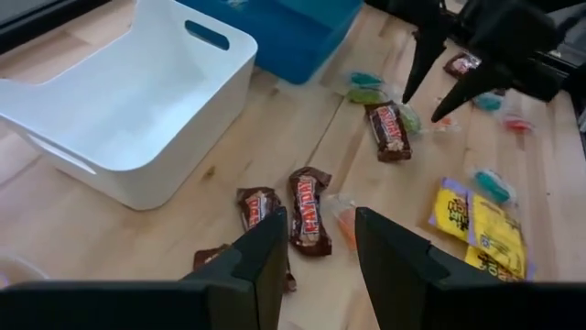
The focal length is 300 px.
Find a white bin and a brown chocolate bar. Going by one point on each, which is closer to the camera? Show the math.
White bin: at (124, 120), depth ≈ 30.9 cm
Brown chocolate bar: at (309, 239), depth ≈ 26.4 cm
Compare the depths: 26.4 < 30.9
Closer: brown chocolate bar
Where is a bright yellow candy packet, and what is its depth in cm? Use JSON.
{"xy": [495, 230], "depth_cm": 30.9}
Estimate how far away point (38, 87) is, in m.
0.24
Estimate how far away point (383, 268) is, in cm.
8.0
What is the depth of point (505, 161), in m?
0.40
